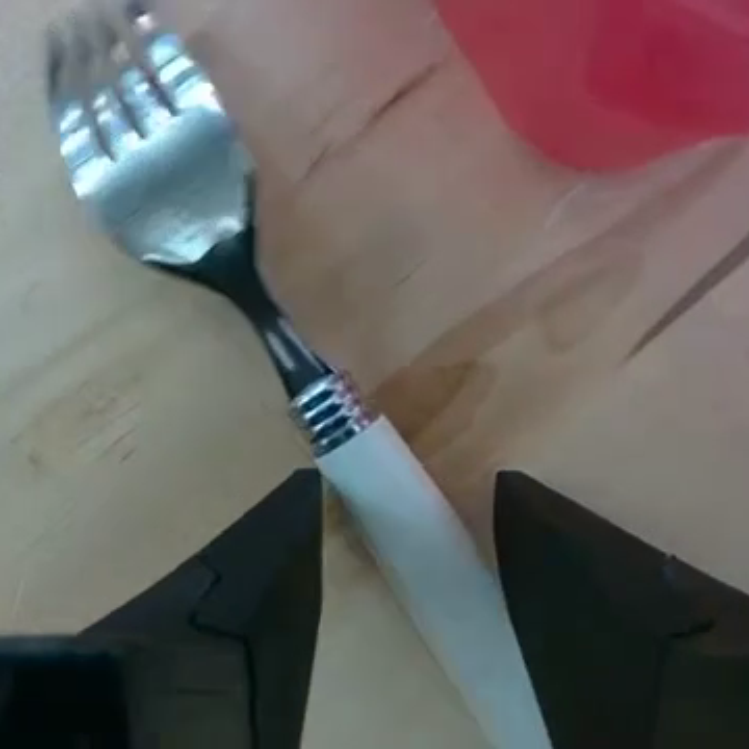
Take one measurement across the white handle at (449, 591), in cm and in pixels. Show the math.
True span ≈ 1.4 cm
Endpoints: (410, 616), (488, 568)
Span in pixels = sqrt((488 - 410)^2 + (616 - 568)^2) = 92 px
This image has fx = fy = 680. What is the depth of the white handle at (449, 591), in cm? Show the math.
Depth = focal length * true span / span in pixels = 680 * 1.4 / 92 = 10.3 cm
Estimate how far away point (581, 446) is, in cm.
10.8
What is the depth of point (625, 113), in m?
0.10
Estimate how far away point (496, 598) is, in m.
0.10
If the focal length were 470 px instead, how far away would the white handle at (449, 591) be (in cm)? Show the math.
Depth = focal length * true span / span in pixels = 470 * 1.4 / 92 = 7.2 cm
